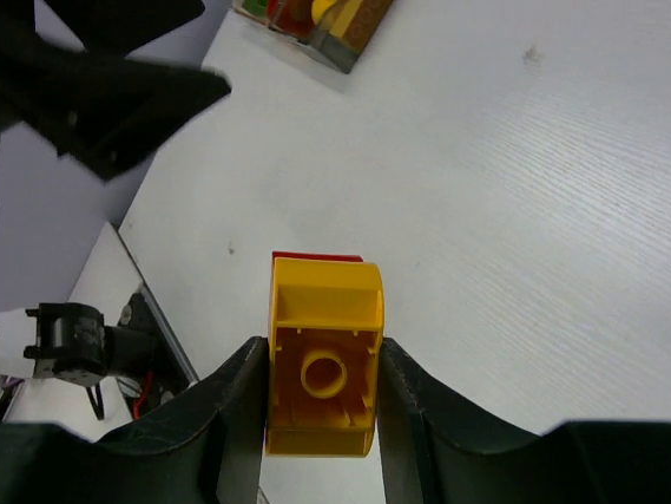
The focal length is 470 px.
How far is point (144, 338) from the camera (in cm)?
58.6
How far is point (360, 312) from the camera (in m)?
0.13
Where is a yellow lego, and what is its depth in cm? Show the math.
Pixel: (327, 298)
Opposite edges: (321, 455), (329, 257)
Span in pixels = sqrt((329 - 321)^2 + (455 - 257)^2) = 198 px
Actual span: about 5.8 cm
Distance from the camera = focal length * actual span / span in pixels = 470 * 5.8 / 198 = 13.8 cm
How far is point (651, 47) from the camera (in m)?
0.29
